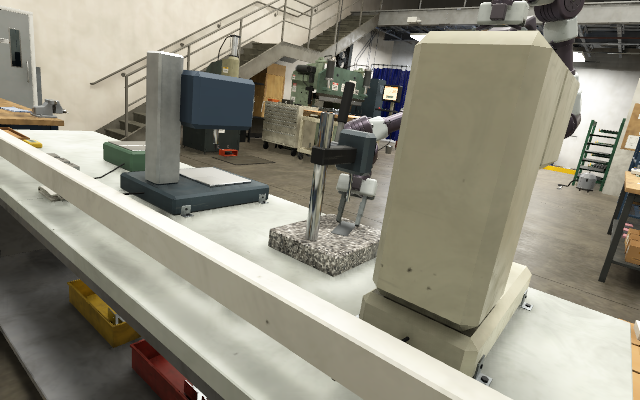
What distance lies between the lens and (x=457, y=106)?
1.680 feet

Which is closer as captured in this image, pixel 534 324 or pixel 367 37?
pixel 534 324

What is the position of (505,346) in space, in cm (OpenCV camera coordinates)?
(33.6, 26.6, 68.8)

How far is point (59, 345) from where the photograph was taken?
1.486 meters

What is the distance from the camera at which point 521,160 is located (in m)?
0.489

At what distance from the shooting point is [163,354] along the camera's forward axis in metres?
0.698

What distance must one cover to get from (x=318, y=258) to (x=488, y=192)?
0.470 m

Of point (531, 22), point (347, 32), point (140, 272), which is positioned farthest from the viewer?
point (347, 32)

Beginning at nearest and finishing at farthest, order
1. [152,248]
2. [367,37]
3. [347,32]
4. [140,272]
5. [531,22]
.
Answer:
[152,248]
[140,272]
[531,22]
[347,32]
[367,37]

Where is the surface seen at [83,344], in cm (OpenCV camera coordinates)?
(-94.1, 57.5, 150.9)

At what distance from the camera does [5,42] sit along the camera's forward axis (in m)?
6.045

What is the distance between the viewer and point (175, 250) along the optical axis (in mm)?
570

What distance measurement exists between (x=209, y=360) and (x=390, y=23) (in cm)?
1287.5

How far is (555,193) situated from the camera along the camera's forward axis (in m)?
8.257

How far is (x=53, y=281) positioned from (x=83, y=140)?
0.764 metres

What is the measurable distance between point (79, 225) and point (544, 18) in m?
1.415

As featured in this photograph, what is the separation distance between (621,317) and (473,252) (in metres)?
3.245

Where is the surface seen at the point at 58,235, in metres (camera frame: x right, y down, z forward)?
(-0.615, 0.084, 0.892)

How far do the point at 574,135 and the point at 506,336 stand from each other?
596.87 inches

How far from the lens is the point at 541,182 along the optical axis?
9.691 meters

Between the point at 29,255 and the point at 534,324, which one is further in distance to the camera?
the point at 29,255

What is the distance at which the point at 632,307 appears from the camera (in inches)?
121.18

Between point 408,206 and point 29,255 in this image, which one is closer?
point 408,206
